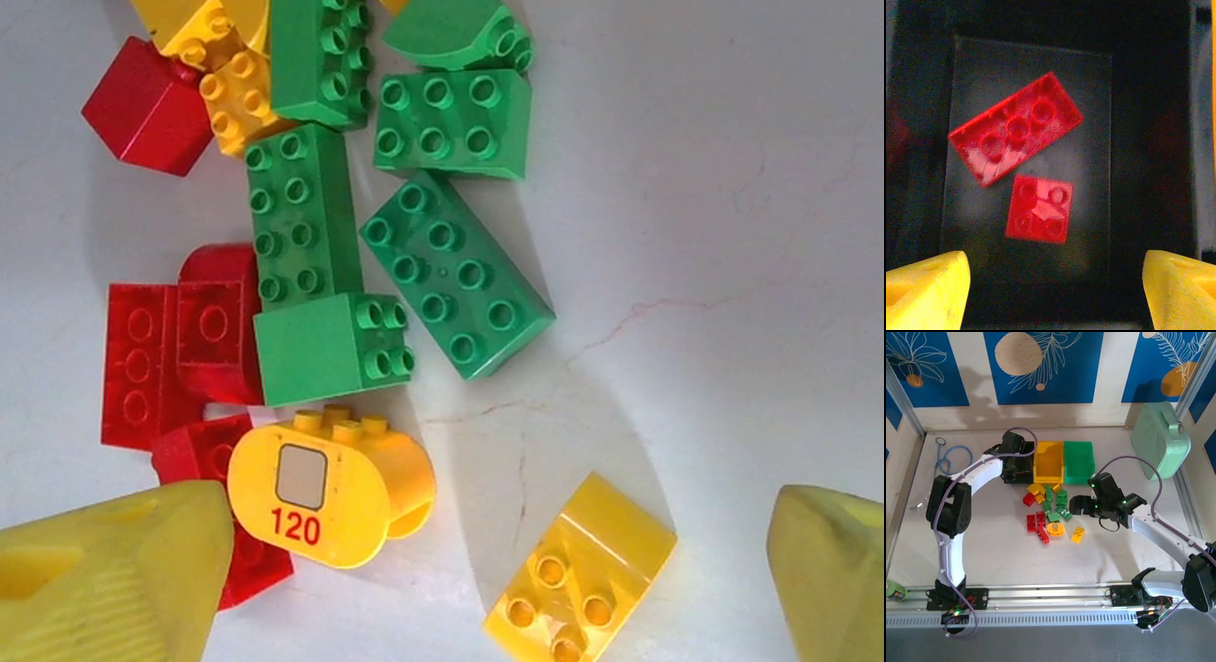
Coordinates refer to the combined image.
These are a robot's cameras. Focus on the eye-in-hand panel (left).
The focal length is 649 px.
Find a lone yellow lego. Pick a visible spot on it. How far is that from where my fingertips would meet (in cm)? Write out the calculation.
Where the fingertips would meet: at (501, 514), depth: about 9.4 cm
Lone yellow lego: at (583, 572), depth: about 18.3 cm
Forward = object depth - fingertip depth = 18.3 - 9.4 = 8.9 cm
Right of the fingertips: about 2.5 cm
Down from the fingertips: about 4.9 cm
Total distance = sqrt(forward^2 + right^2 + down^2) = sqrt(8.9^2 + 2.5^2 + 4.9^2) = 10.5 cm
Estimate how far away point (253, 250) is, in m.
0.234
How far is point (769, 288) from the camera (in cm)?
18.7
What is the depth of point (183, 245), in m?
0.271
